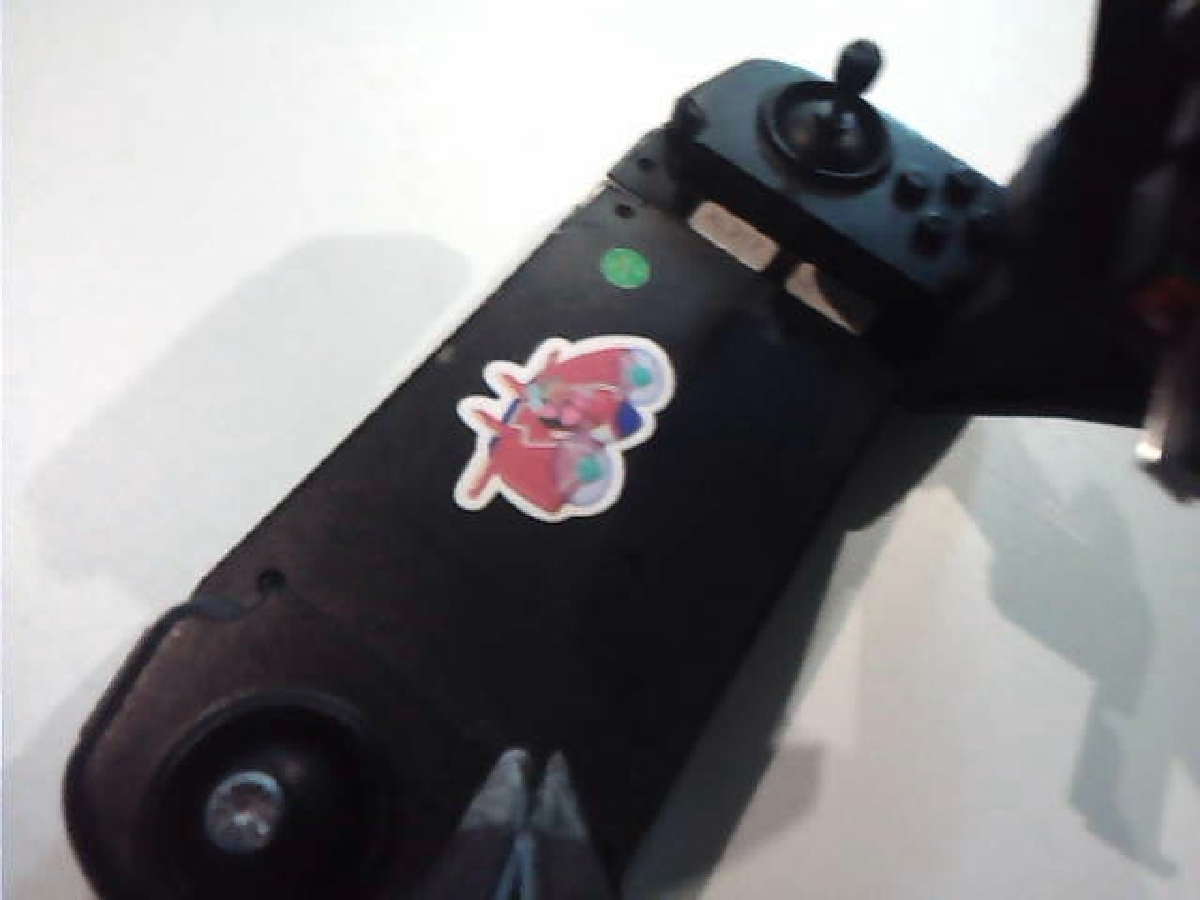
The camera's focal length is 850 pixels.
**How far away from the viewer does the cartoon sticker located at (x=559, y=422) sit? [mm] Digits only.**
160

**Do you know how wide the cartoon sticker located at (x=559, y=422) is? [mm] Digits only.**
35

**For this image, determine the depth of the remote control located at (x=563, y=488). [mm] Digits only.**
154

